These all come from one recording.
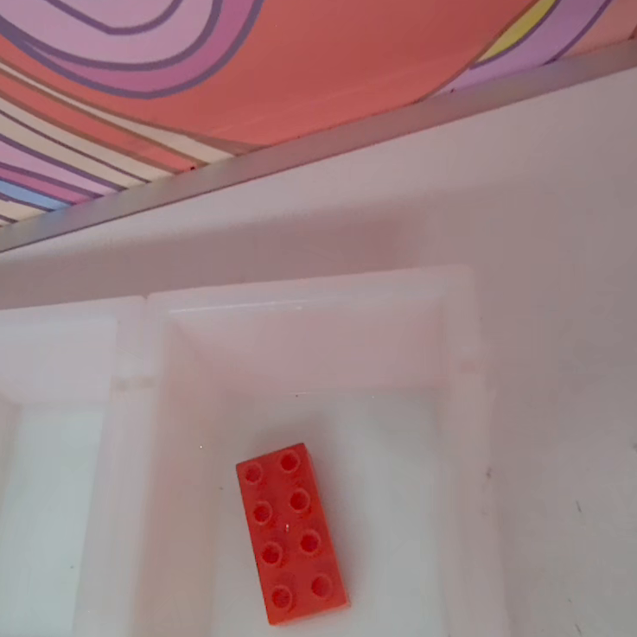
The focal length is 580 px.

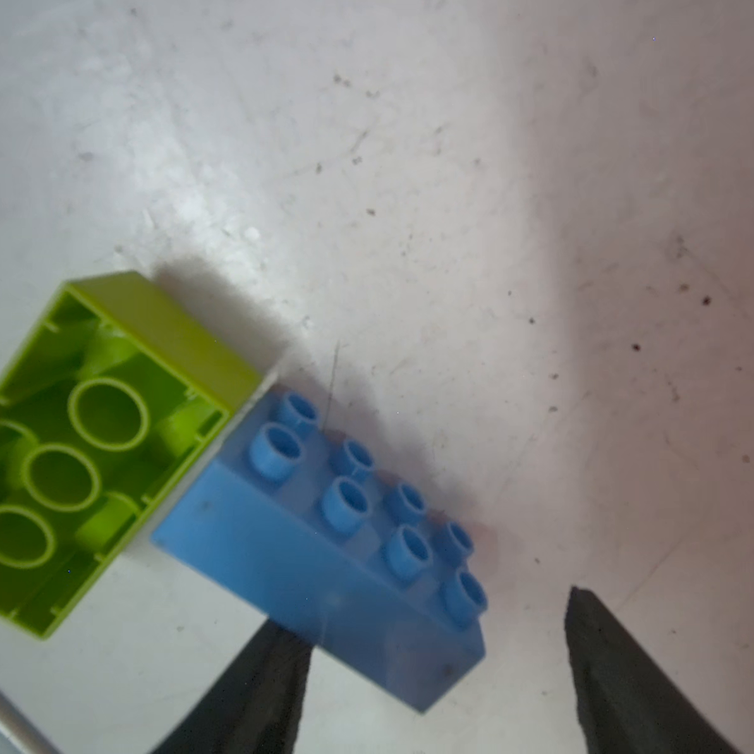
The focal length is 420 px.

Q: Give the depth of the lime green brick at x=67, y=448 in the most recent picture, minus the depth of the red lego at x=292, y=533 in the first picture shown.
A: -15.8 cm
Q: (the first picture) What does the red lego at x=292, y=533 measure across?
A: approximately 3.2 cm
